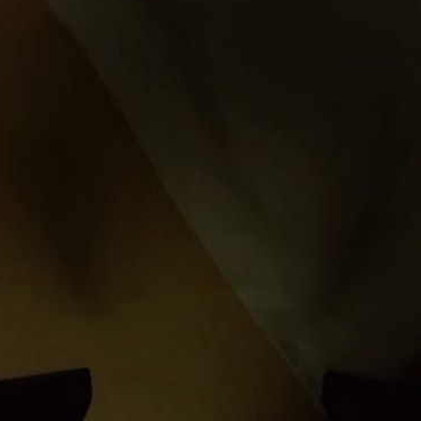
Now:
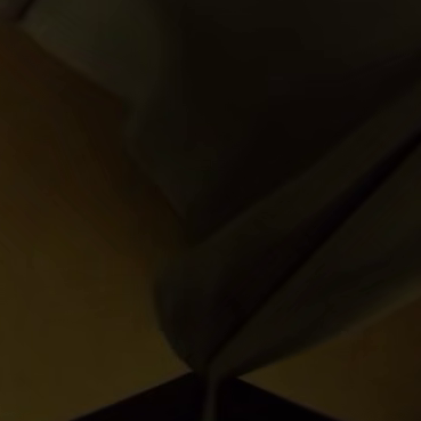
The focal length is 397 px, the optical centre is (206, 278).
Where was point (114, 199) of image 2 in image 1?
[29, 56]
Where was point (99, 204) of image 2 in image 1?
[15, 62]
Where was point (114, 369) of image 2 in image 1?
[4, 220]
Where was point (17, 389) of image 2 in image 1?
out of view
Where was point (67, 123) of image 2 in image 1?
out of view
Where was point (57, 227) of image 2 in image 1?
out of view
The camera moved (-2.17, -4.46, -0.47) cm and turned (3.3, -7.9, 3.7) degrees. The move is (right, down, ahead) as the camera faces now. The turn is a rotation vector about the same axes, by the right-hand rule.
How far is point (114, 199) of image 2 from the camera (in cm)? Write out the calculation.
Match in image 1: (29, 56)
Lens distortion: too large to triangulate
Depth by eye ≈ 14.1 cm
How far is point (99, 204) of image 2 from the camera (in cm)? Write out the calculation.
Match in image 1: (15, 62)
Lens distortion: too large to triangulate
Depth by eye ≈ 14.2 cm
